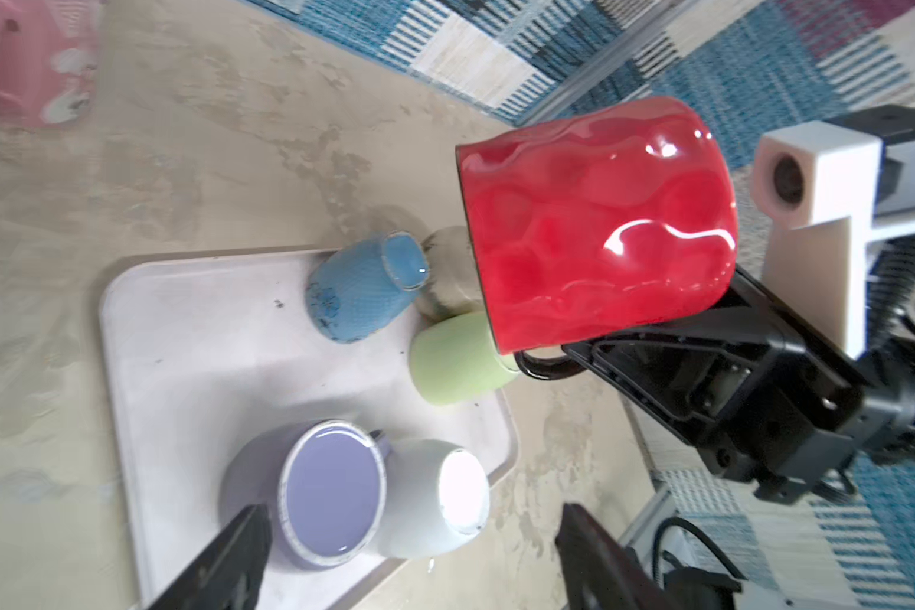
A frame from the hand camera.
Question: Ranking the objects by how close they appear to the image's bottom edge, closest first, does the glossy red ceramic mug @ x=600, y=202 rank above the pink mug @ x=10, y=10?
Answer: yes

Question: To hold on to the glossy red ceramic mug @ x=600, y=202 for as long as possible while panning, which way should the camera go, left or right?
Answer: right

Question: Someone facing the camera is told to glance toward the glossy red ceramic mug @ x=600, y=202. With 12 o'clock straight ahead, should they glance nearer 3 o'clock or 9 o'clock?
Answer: 9 o'clock

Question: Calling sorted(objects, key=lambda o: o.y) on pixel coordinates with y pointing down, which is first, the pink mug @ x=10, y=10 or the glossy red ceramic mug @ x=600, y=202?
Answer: the pink mug

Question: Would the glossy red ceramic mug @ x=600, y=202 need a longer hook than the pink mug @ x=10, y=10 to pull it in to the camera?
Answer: no

